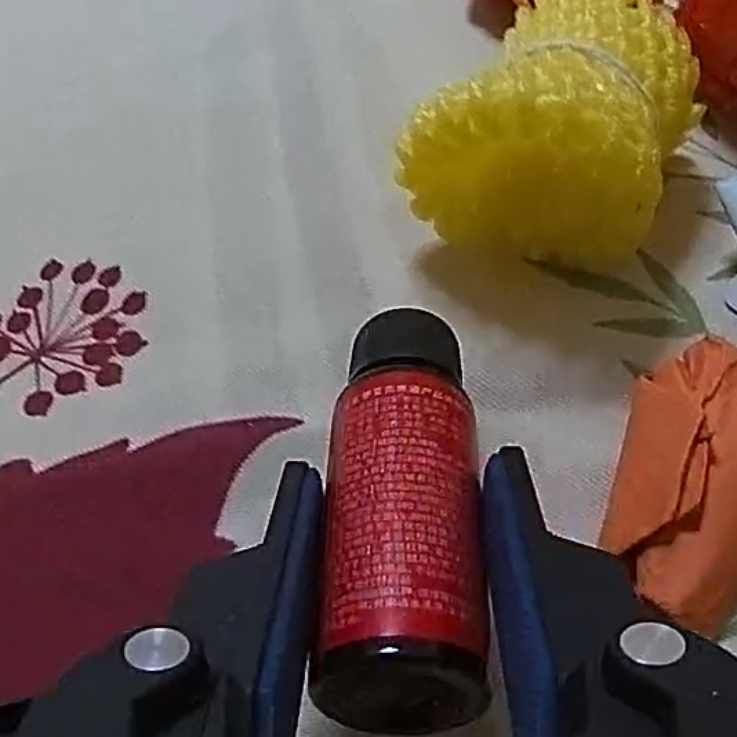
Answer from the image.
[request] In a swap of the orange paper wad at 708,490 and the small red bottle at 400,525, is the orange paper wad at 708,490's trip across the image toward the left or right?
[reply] Left
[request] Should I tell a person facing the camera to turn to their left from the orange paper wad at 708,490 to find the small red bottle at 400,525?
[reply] No
